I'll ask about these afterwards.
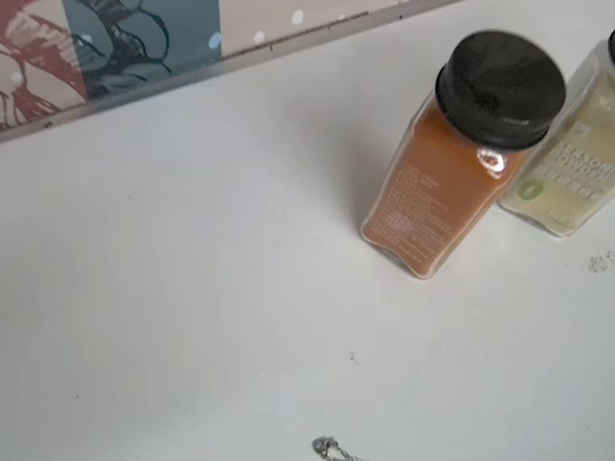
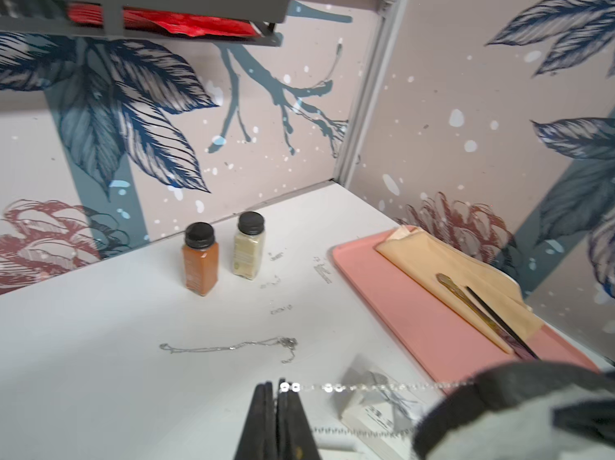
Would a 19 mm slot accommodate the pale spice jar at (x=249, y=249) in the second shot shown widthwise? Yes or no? No.
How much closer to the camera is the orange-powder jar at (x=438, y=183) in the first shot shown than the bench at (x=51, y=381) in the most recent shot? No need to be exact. 110 mm.
